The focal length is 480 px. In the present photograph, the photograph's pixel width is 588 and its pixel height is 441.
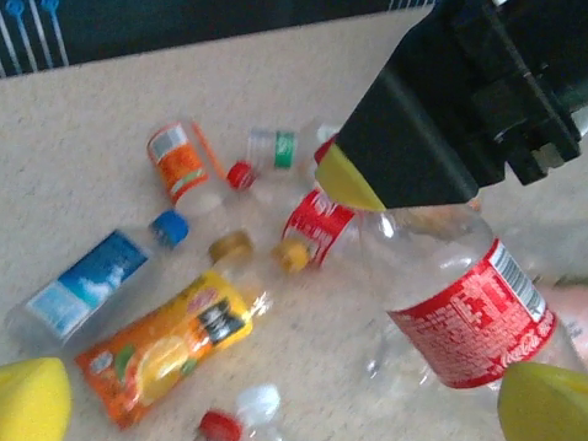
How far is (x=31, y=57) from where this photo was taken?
1.821ft

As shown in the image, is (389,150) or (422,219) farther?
(422,219)

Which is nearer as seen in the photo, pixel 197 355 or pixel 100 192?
pixel 197 355

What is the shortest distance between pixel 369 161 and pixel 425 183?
0.074 feet

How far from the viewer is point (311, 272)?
0.464m

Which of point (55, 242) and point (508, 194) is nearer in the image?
point (55, 242)

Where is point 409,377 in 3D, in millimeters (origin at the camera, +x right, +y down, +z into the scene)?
(99, 135, 417)

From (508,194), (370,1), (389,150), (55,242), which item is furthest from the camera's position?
(370,1)

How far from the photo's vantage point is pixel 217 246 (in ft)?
1.377

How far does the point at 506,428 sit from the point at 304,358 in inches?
13.01

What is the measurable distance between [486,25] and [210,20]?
0.565 m

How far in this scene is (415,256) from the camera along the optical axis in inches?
8.70

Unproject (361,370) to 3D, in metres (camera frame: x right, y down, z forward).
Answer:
(0.057, 0.128, 0.415)

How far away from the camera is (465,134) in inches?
6.63

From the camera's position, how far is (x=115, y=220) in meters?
0.465

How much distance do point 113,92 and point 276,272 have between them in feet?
1.035

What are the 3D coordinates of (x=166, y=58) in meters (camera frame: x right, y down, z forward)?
(-0.169, -0.215, 0.623)

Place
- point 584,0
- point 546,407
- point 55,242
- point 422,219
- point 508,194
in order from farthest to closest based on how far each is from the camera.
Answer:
point 508,194 → point 55,242 → point 422,219 → point 584,0 → point 546,407

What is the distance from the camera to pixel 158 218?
42.7cm

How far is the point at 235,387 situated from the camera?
390 mm

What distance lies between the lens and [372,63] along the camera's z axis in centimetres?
68.4

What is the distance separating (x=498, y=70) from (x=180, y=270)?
355 mm

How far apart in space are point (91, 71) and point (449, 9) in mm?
539
